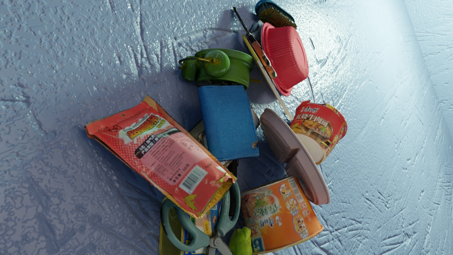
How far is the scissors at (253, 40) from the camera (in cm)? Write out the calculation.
Opposite edges: (232, 7), (275, 77)
Actual size parallel to the image plane ≈ 18.1 cm
Size in pixels = √((275 − 232)² + (77 − 7)²) = 82 px
Focal length ≈ 320 px
Depth = focal length × actual size ÷ size in pixels = 320 × 18.1 ÷ 82 = 70.6 cm
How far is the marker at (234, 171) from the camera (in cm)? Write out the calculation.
Opposite edges: (234, 160), (229, 215)
Actual size parallel to the image plane ≈ 11.1 cm
Size in pixels = √((234 − 229)² + (215 − 160)²) = 55 px
Depth = focal length × actual size ÷ size in pixels = 320 × 11.1 ÷ 55 = 64.6 cm
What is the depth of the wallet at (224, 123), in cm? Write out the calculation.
Opposite edges: (222, 85), (236, 159)
Actual size parallel to the image plane ≈ 13.3 cm
Size in pixels = √((236 − 222)² + (159 − 85)²) = 75 px
Depth = focal length × actual size ÷ size in pixels = 320 × 13.3 ÷ 75 = 56.7 cm
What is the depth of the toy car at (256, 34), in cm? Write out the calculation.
Opposite edges: (261, 20), (259, 43)
Actual size parallel to the image plane ≈ 5.7 cm
Size in pixels = √((261 − 259)² + (43 − 20)²) = 23 px
Depth = focal length × actual size ÷ size in pixels = 320 × 5.7 ÷ 23 = 79.3 cm
